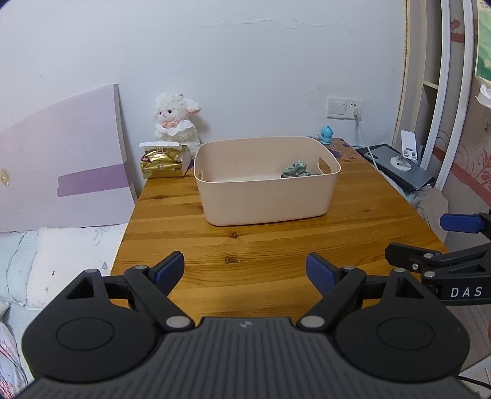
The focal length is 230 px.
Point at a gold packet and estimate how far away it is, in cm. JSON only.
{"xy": [164, 158], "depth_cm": 63.5}
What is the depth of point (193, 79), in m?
0.700
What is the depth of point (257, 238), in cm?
44.8
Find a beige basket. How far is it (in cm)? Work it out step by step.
Location: (241, 187)
Edges: (197, 184), (336, 174)
Size in pixels = √((336 − 197)² + (184 − 174)²) = 139 px
Real size ≈ 26.0 cm
Distance = focal length × real size / size in pixels = 230 × 26.0 / 139 = 43.0 cm
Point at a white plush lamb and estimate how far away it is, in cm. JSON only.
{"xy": [172, 108], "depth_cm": 65.4}
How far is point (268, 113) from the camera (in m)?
0.808
